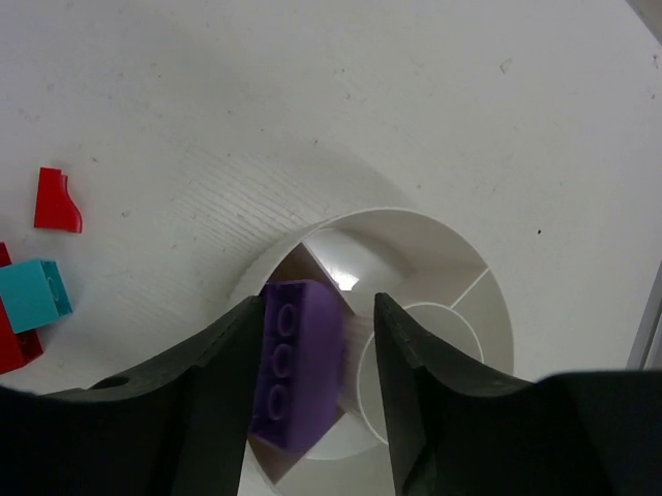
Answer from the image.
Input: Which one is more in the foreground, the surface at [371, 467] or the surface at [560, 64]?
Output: the surface at [371, 467]
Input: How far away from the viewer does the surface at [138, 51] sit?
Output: roughly 24.2 centimetres
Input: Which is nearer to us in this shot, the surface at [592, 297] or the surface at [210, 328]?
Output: the surface at [210, 328]
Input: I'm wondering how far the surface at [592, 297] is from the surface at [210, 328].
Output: roughly 38.7 centimetres
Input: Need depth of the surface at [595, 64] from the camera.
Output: roughly 39.9 centimetres
